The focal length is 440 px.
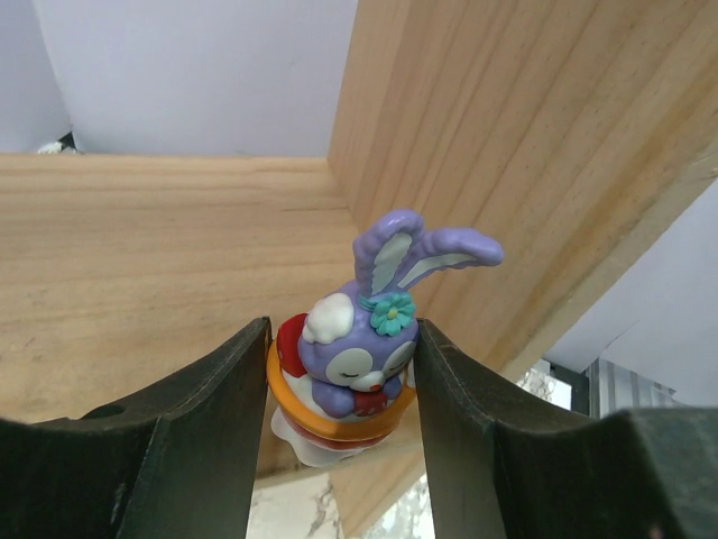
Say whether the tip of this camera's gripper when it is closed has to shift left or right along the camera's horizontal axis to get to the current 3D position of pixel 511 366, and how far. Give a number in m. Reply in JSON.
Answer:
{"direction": "right", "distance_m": 0.057}

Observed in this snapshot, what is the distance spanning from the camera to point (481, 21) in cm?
14.4

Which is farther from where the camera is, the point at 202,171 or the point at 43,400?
the point at 202,171

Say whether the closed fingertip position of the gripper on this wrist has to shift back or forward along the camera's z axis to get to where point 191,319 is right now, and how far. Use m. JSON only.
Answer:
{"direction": "forward", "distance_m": 0.048}

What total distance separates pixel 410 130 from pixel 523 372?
11.2 centimetres

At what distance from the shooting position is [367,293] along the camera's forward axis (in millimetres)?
120

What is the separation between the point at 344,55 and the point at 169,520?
0.419m

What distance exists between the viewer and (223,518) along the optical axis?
0.098m

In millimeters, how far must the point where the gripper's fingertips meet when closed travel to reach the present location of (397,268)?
42

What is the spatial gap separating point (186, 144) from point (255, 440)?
1.670 feet

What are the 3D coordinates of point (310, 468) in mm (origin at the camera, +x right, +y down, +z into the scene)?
(-20, 74, 168)

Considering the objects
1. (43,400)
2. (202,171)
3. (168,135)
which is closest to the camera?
(43,400)

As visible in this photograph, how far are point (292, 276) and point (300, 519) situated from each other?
0.227 meters

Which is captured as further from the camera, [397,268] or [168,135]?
[168,135]

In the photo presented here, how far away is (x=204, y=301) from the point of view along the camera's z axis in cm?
20.5

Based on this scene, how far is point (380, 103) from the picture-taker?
0.723 ft

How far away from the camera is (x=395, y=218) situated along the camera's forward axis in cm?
9.7

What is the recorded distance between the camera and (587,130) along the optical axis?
110mm

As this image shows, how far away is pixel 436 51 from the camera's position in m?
0.171

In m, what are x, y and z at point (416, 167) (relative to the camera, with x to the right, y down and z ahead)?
(0.024, -0.047, 0.193)

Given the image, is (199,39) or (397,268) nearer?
(397,268)

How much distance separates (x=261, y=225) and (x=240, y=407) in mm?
153

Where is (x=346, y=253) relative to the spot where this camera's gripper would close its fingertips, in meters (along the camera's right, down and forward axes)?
(-0.003, -0.031, 0.099)

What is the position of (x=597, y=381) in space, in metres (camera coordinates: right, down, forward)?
(0.277, 0.125, 0.513)

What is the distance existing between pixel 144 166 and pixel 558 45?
229 mm

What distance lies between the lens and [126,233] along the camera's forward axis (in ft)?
0.727

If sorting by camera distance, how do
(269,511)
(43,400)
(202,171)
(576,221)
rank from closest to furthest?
(576,221)
(43,400)
(202,171)
(269,511)
